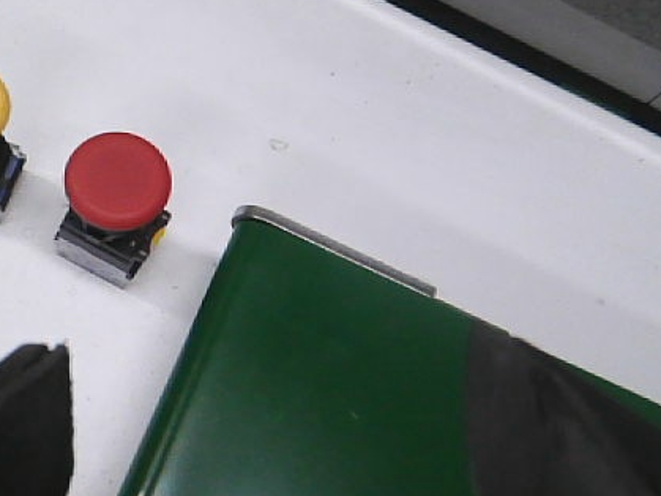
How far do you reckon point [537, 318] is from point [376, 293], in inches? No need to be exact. I'd say 5 inches.
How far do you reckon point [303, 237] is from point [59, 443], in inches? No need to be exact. I'd say 8 inches.
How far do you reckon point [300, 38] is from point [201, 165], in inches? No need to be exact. I'd say 4 inches.
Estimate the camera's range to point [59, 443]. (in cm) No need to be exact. Point [59, 443] sits about 10 centimeters away.
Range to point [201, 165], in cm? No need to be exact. Around 36 centimeters.
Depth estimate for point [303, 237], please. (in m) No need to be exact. The depth is 0.29 meters.
